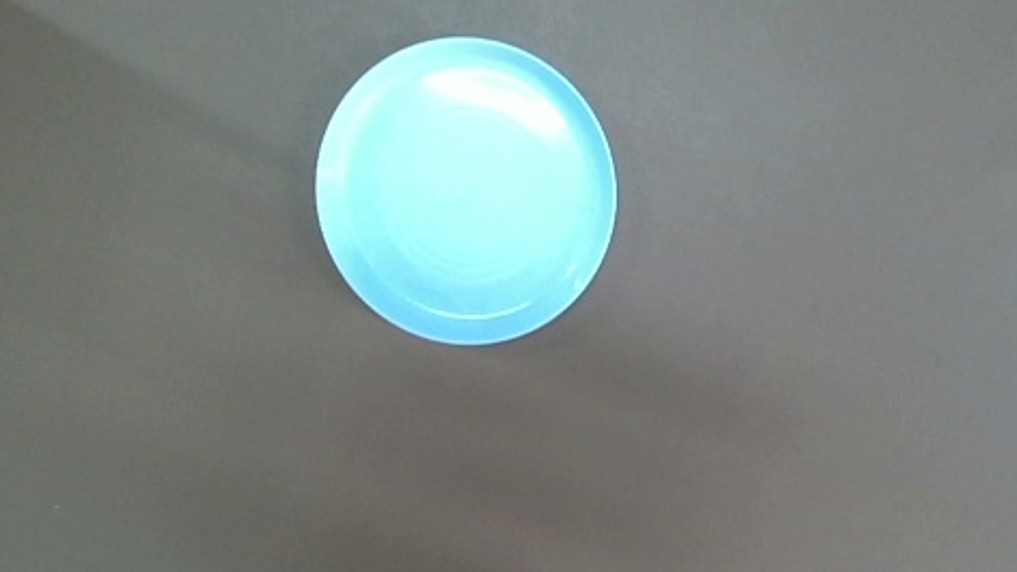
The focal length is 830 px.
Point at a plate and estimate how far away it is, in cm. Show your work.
Position in the image: (465, 172)
Endpoints: (465, 39), (465, 343)
Apparent size = 343 − 39 = 304 px
Actual size ≈ 18.5 cm
Depth = focal length × actual size ÷ apparent size = 830 × 18.5 ÷ 304 = 50.5 cm
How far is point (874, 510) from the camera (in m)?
0.593
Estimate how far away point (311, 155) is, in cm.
51.8
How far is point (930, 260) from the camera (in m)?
0.545
